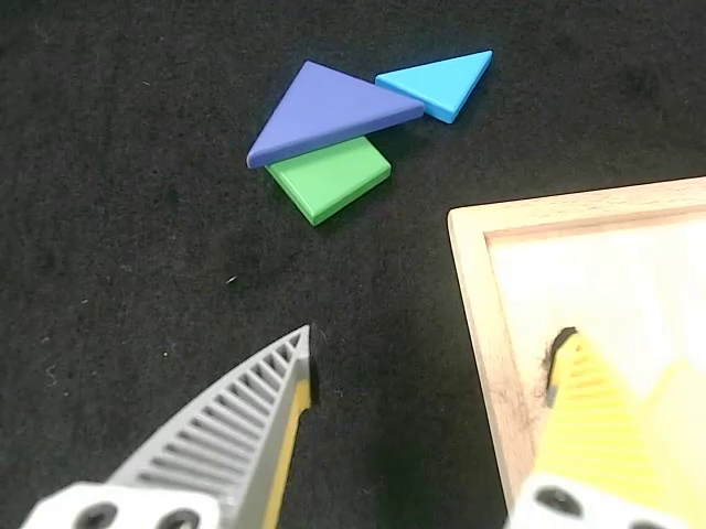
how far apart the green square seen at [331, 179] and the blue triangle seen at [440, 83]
I'd say 57 millimetres.
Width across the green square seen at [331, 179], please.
Close to 23 millimetres.
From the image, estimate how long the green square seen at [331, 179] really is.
About 35 millimetres, I think.
